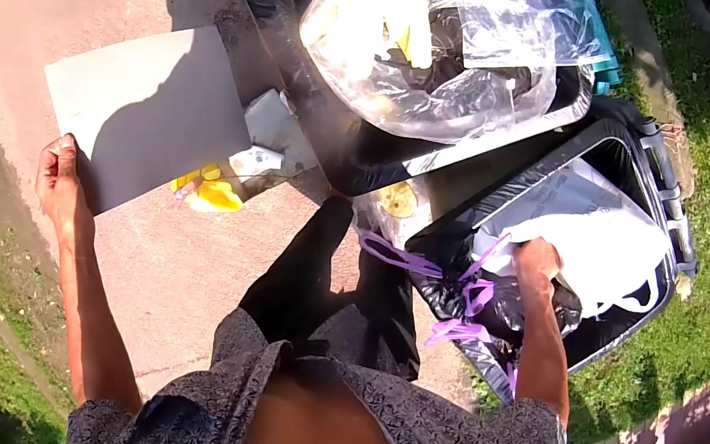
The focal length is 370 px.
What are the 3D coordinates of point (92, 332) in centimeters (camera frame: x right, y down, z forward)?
(-31.4, 12.6, 34.8)

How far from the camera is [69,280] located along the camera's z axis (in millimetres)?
352

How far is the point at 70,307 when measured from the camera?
1.135 ft

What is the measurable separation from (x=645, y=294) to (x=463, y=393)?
141.4cm

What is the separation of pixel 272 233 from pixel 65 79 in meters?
1.166

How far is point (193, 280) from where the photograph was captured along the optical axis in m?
1.587

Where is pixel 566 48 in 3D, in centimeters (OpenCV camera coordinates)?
(34.2, -28.9, 48.4)

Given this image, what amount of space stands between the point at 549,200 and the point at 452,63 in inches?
11.08

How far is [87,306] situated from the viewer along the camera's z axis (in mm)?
353

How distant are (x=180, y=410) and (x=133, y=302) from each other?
1801mm

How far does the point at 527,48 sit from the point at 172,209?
1.467 metres

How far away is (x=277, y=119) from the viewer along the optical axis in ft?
4.315

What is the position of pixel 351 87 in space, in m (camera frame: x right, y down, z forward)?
(-0.005, -0.217, 0.571)

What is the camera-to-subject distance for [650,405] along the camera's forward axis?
166.6 centimetres

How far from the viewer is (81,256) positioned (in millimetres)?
363

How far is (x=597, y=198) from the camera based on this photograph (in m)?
0.542

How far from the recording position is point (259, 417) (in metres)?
0.269
